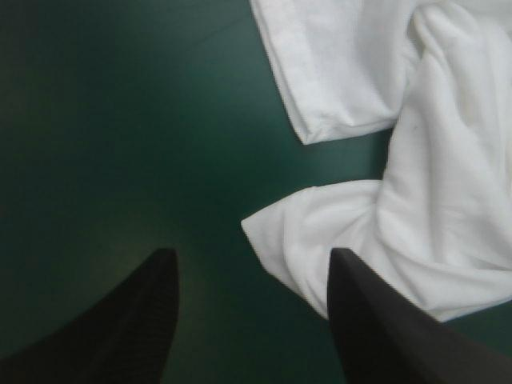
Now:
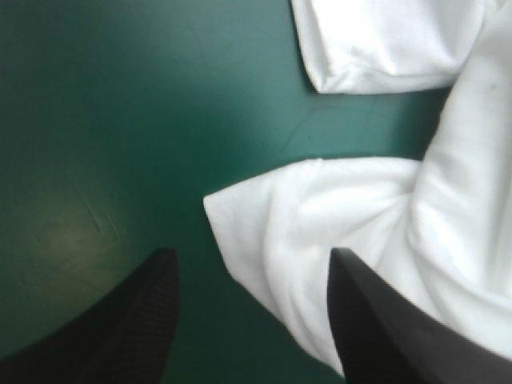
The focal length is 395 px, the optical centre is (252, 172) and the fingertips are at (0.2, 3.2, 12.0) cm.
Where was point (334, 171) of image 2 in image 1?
[323, 194]
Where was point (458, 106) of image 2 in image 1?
[397, 142]
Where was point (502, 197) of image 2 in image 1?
[430, 198]
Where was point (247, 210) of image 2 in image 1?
[269, 226]
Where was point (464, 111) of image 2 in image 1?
[400, 145]
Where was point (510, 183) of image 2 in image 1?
[433, 190]
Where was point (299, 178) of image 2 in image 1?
[301, 201]
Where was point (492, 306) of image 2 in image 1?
[435, 274]
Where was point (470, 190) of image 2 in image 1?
[409, 197]
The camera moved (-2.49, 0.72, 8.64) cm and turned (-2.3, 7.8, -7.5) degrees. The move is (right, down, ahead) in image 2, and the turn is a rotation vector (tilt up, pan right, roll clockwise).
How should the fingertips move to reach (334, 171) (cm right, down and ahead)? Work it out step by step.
Same point in image 1: (323, 194)
Lens distortion: small
Without the rotation = (323, 194) rotated by (2.3, -7.8, 7.5) degrees = (266, 183)
Shift in x = 266 - 334 = -68 px
Pixels from centre = 266 - 252 = 14 px
Depth = (focal length * move right - pixels from centre * move ahead) / shift = (395 * (-2.49) - 14 * 8.64) / (-68) = (-983.55 - 120.96) / (-68) = -1104.51 / (-68) = 16.2 cm
Right of the camera = (x - centre x) * depth / focal length = (334 - 252) * 16.2 / 395 = 3.4 cm
Down from the camera = (y - centre y) * depth / focal length = (171 - 172) * 16.2 / 395 = 0.0 cm
Offset = (right, down, depth) - fingertips = (3.4, 0.0, 16.2) - (0.2, 3.2, 12.0) = (3.2, -3.2, 4.2) cm
Between the fingers? no
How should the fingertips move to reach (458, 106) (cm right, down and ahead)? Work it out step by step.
Same point in image 1: (397, 142)
Lens distortion: small
Without the rotation = (397, 142) rotated by (2.3, -7.8, 7.5) degrees = (343, 143)
Shift in x = 343 - 458 = -115 px
Pixels from centre = 343 - 252 = 91 px
Depth = (focal length * move right - pixels from centre * move ahead) / shift = (395 * (-2.49) - 91 * 8.64) / (-115) = (-983.55 - 786.24) / (-115) = -1769.79 / (-115) = 15.4 cm
Right of the camera ≈ 7.9 cm
Down from the camera ≈ -2.5 cm
Offset = (right, down, depth) - fingertips = (7.9, -2.5, 15.4) - (0.2, 3.2, 12.0) = (7.7, -5.7, 3.4) cm
Between the fingers? no
